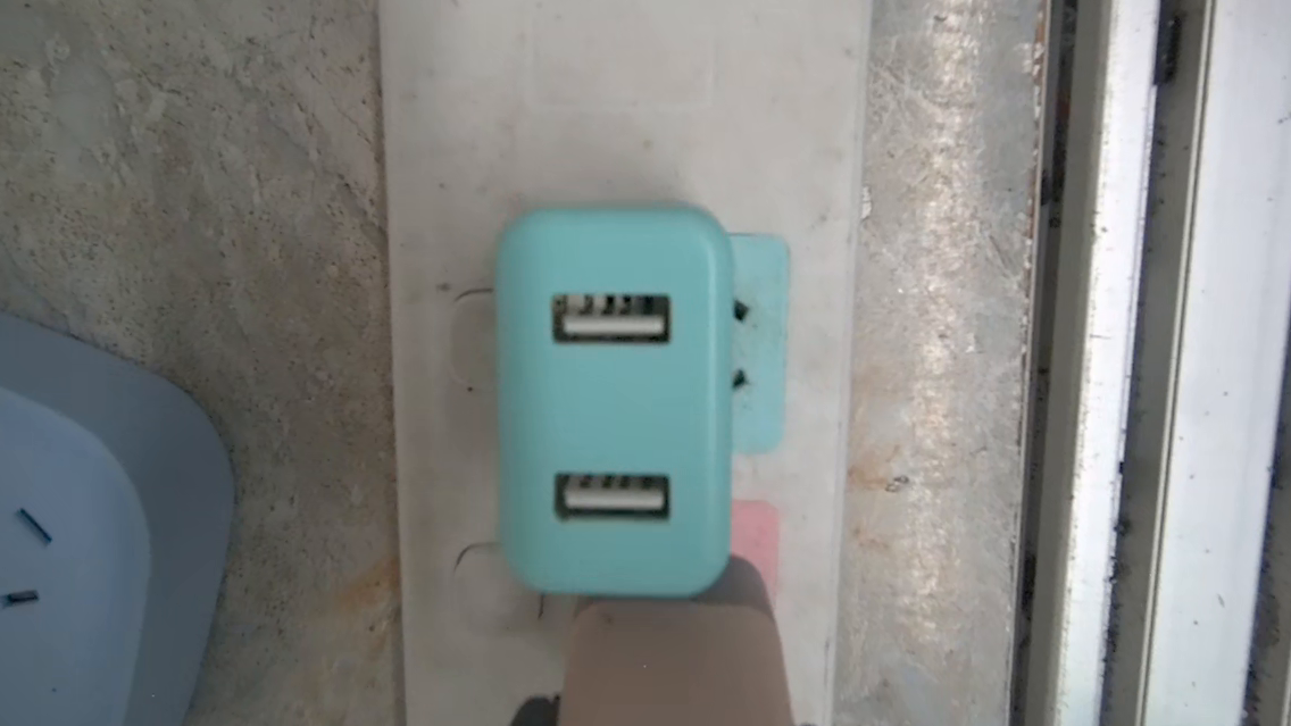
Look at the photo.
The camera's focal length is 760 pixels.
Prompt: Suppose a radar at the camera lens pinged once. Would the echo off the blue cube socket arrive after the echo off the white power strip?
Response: No

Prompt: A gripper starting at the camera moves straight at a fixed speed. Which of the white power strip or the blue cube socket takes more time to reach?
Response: The white power strip

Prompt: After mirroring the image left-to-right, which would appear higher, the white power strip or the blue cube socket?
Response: The white power strip

